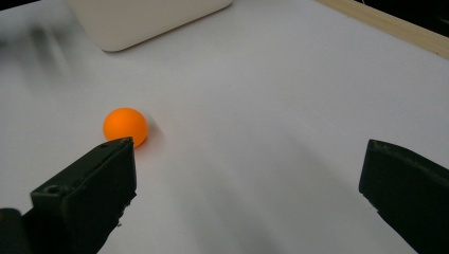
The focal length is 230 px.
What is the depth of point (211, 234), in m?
0.179
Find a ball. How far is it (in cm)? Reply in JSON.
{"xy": [126, 126], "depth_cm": 21.0}
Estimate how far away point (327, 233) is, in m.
0.174
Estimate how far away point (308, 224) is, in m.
0.179
